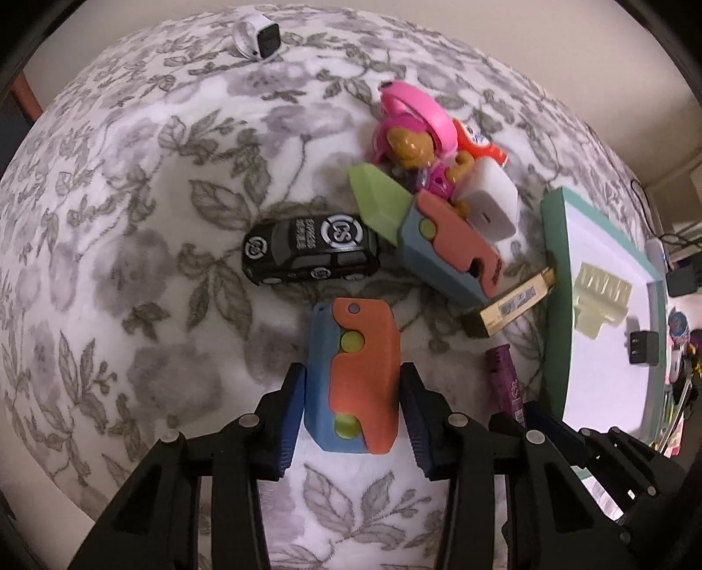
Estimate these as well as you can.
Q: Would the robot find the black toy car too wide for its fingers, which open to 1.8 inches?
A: no
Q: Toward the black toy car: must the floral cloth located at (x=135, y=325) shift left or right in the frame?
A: right
